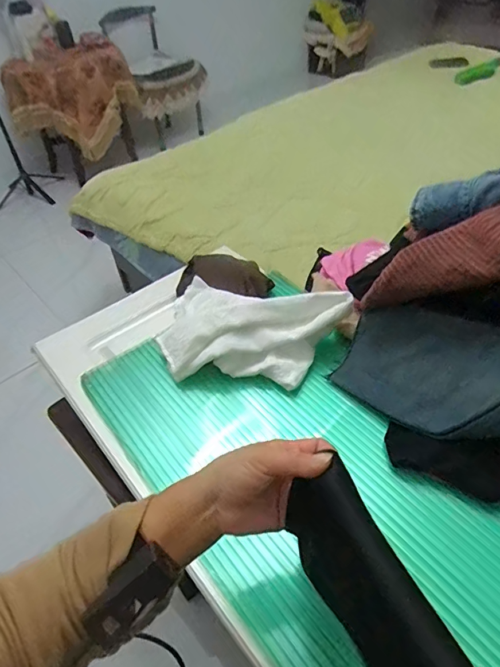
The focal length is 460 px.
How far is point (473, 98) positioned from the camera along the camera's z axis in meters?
1.48

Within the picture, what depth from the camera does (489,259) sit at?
1.792 ft

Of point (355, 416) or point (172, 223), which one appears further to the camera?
point (172, 223)

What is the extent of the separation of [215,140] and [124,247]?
19.22 inches

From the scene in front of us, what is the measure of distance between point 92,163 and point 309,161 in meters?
1.46

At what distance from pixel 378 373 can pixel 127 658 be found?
3.308ft

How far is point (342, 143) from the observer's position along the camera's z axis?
132.8 cm

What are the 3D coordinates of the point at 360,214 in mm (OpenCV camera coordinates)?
(264, -283, 1094)

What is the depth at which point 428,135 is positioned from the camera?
1.33m

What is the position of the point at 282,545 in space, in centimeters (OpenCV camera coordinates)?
(3.7, 23.6, 51.2)

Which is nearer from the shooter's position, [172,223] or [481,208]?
[481,208]

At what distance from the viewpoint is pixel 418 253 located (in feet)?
1.92

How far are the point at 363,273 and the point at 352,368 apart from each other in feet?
0.65

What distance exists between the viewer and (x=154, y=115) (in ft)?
7.80

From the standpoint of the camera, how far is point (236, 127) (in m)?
1.50

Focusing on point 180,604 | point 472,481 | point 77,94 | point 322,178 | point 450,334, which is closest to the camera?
point 472,481

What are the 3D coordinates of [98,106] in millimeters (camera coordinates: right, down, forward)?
(-671, -1003, 2022)

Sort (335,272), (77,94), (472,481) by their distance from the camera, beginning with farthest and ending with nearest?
(77,94) → (335,272) → (472,481)

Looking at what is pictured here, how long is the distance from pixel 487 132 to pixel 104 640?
58.45 inches

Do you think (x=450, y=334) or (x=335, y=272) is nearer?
(x=450, y=334)

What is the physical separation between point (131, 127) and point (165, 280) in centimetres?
176.2

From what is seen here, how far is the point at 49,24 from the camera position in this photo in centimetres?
192.6

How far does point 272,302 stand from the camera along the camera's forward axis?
70.4cm
